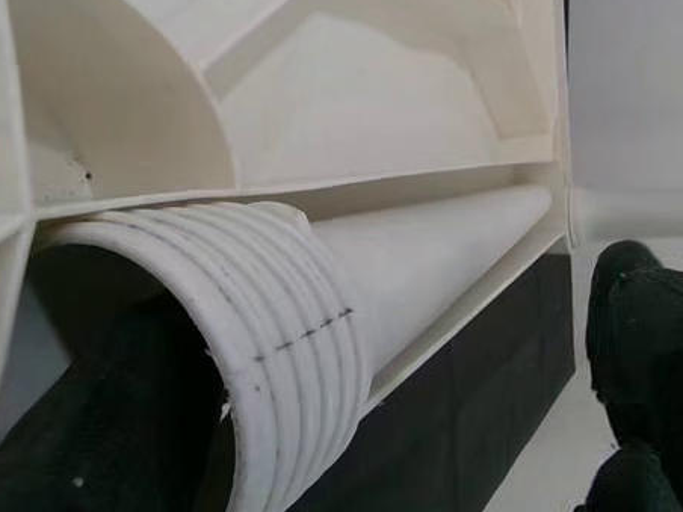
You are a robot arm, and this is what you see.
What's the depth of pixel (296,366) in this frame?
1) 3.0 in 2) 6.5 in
1)

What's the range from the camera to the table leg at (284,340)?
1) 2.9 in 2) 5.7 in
1)

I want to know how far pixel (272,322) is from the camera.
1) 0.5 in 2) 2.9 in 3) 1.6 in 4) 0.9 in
2)

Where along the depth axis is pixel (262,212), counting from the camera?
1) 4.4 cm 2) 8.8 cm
2)

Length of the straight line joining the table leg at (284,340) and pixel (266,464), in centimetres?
1.5 cm.

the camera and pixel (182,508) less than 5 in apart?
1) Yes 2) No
1)

